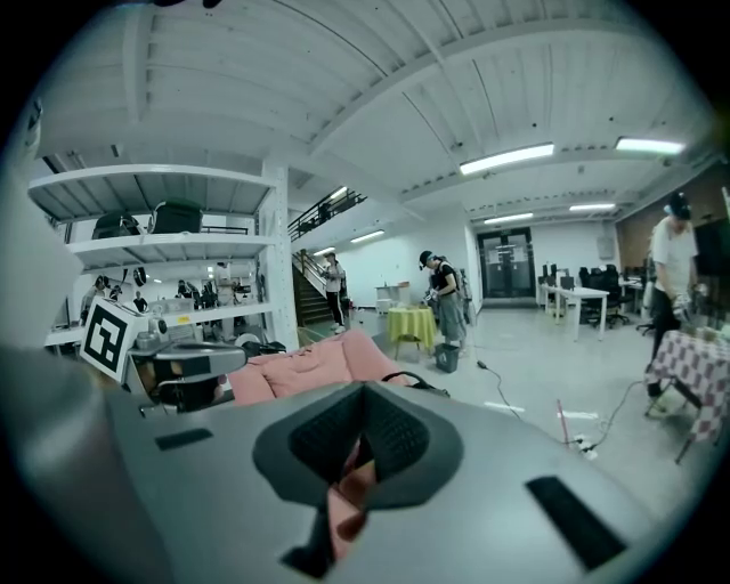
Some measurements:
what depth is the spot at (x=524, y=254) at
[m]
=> Around 4.14 m.
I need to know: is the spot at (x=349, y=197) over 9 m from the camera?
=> No
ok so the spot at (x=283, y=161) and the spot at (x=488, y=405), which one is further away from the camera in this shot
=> The spot at (x=283, y=161) is deeper.
